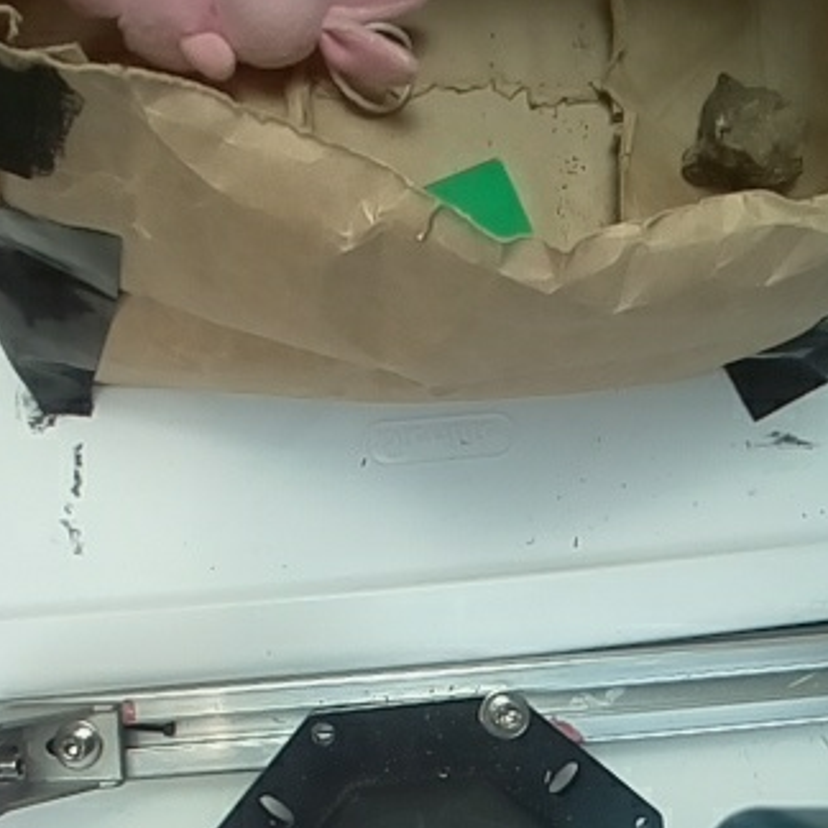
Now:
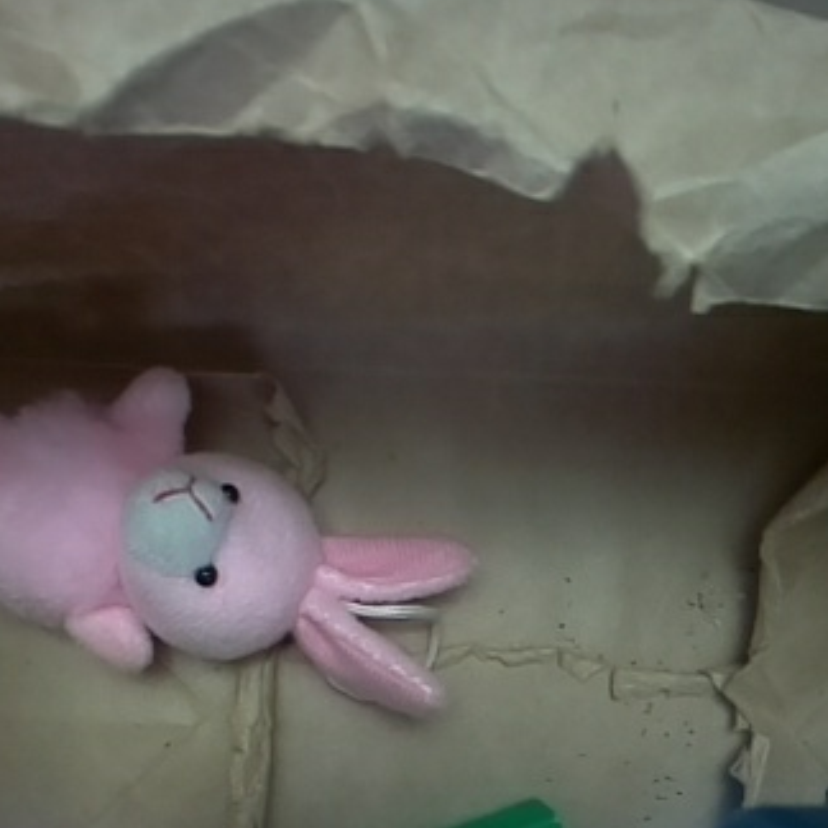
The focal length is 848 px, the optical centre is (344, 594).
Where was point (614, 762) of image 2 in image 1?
[536, 150]
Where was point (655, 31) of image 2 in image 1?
out of view
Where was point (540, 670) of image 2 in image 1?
[482, 92]
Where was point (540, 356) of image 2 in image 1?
out of view
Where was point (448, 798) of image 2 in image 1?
[428, 179]
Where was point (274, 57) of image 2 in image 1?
out of view
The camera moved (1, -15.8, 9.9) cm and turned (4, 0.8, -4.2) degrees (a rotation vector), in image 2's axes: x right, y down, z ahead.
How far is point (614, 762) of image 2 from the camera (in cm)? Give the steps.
Match in image 1: (536, 150)
Lens distortion: too large to triangulate
Estimated depth: about 18.2 cm
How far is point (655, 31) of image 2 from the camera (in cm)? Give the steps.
Match in image 1: out of view, so can't triangulate
Estimated depth: about 7.2 cm
